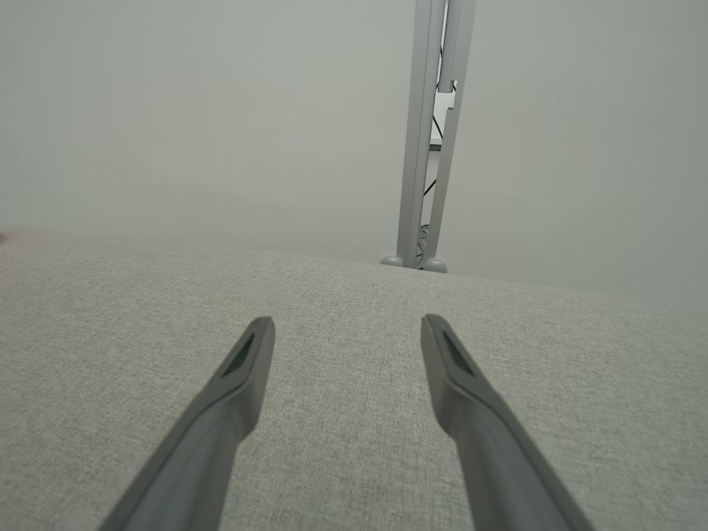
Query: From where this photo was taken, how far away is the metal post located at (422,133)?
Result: 21.0 inches
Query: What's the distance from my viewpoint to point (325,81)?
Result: 20.6 inches
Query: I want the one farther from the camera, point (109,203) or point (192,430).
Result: point (109,203)
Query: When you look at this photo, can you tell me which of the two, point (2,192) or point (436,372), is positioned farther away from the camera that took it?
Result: point (2,192)
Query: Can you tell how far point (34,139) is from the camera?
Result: 26.6 inches
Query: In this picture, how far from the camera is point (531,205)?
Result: 21.5 inches
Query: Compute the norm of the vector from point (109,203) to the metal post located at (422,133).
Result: 24.5 inches
